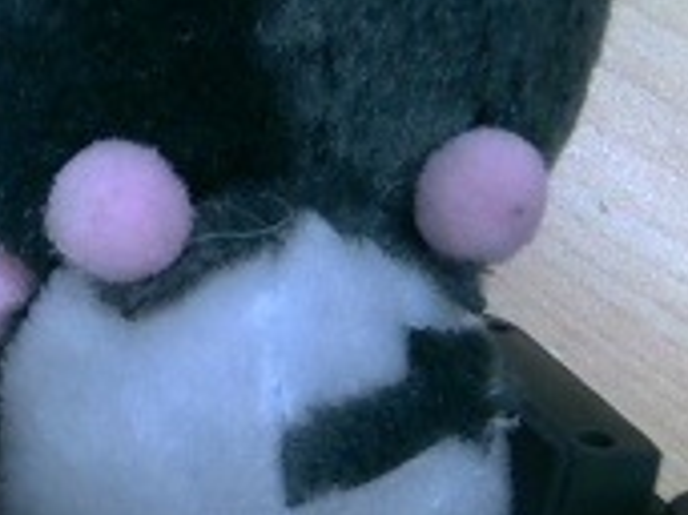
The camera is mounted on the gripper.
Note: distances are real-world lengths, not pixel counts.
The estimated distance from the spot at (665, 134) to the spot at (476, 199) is 4.8 inches.
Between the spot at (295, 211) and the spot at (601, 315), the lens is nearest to the spot at (295, 211).
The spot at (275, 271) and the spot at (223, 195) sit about 0.3 inches from each other.
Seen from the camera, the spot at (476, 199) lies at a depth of 2.7 inches.
